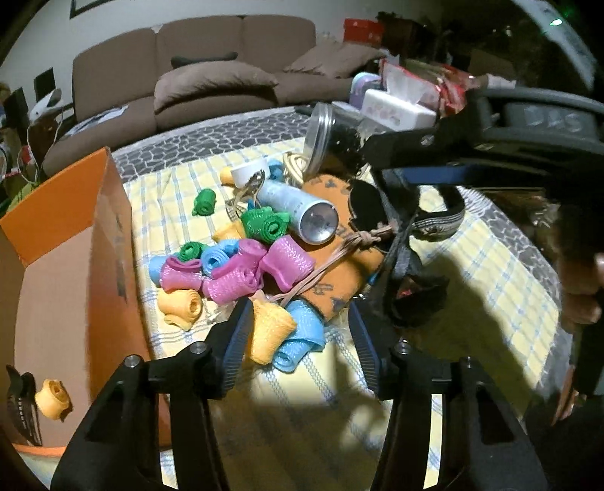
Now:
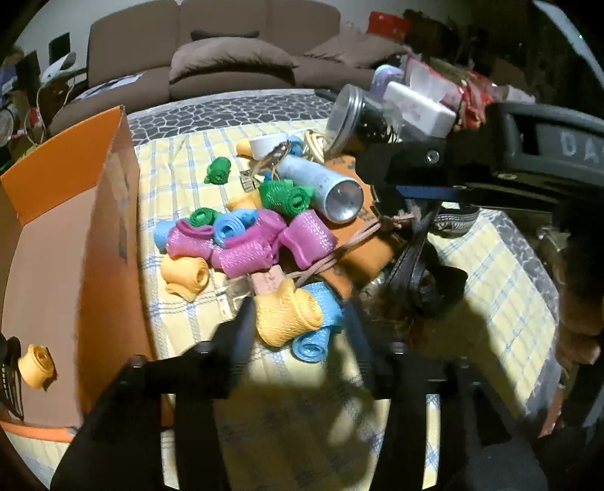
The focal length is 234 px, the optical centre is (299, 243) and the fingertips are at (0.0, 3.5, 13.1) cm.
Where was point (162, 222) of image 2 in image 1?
[156, 257]
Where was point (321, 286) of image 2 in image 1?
[303, 306]
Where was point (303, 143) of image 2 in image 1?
[283, 166]
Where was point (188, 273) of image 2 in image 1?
[182, 304]
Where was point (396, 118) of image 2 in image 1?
[370, 129]
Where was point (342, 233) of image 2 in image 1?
[320, 254]
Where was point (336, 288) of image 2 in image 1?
[318, 307]
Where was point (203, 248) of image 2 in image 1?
[193, 280]
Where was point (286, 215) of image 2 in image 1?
[265, 242]
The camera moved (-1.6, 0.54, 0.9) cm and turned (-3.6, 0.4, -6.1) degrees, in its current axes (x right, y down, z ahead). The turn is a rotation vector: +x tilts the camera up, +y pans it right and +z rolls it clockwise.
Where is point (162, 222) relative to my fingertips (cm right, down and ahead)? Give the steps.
In image 1: (156, 257)
Lens distortion: too large to triangulate
Depth by eye: about 16.7 cm
Right of the camera: about -11.2 cm
Down from the camera: about -1.7 cm
From the fingertips = (right, down, depth) - fingertips = (-11.2, -1.7, 16.7) - (0.0, 3.5, 13.1) = (-11.2, -5.2, 3.6) cm
Would closing now pinch that exact spot? no
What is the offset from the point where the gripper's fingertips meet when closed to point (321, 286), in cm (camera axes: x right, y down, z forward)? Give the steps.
In image 1: (303, 306)
Lens distortion: small
Corrected for the turn = (303, 306) rotated by (3.6, -0.4, 6.1) degrees = (295, 290)
Disparity in x = 295 - 321 = -26 px
Pixels from centre = 295 - 299 = -4 px
Depth = (focal length * move right - pixels from centre * move ahead) / disparity = (234 * (-1.6) - (-4) * 0.9) / (-26) = (-374.4 - (-3.6)) / (-26) = -370.8 / (-26) = 14.3 cm
Right of the camera = (x - centre x) * depth / focal length = (321 - 299) * 14.3 / 234 = 1.3 cm
Down from the camera = (y - centre y) * depth / focal length = (286 - 243) * 14.3 / 234 = 2.6 cm
From the fingertips = (right, down, depth) - fingertips = (1.3, 2.6, 14.3) - (0.0, 3.5, 13.1) = (1.3, -0.9, 1.2) cm
Would closing now pinch that exact spot? maybe
